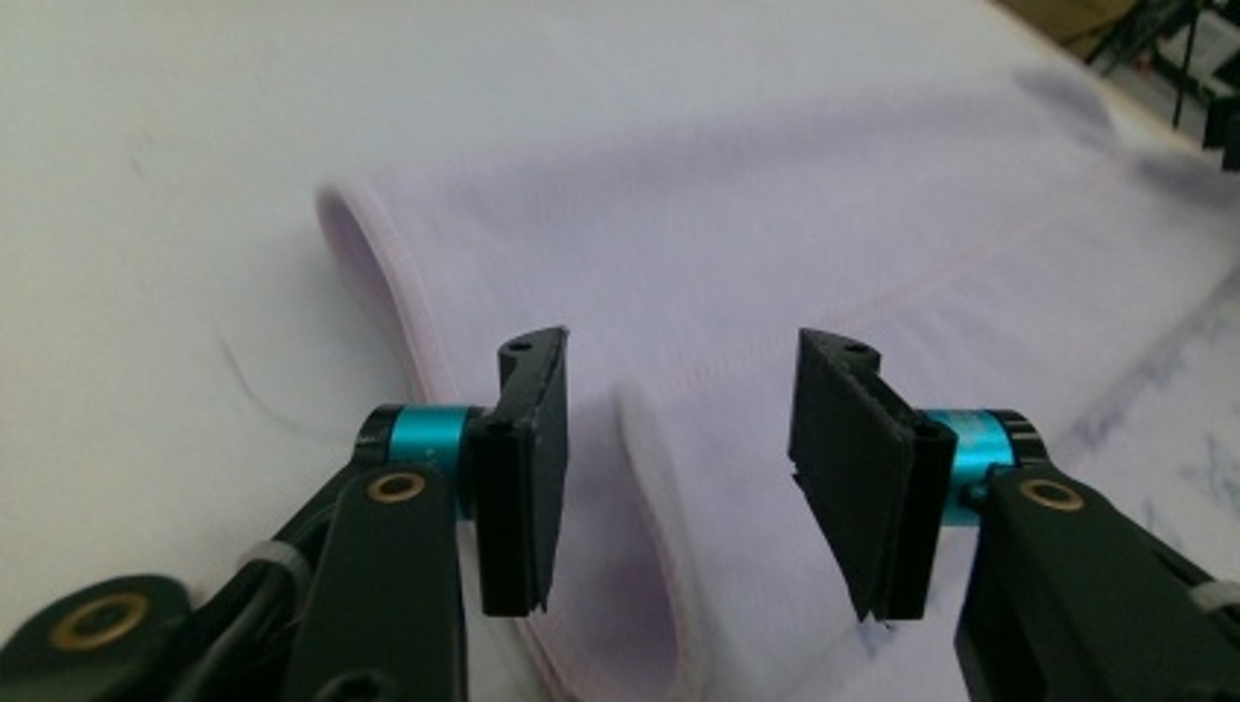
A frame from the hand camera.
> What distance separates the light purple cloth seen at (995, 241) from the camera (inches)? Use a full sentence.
The depth at the light purple cloth seen at (995, 241) is 9.7 inches.
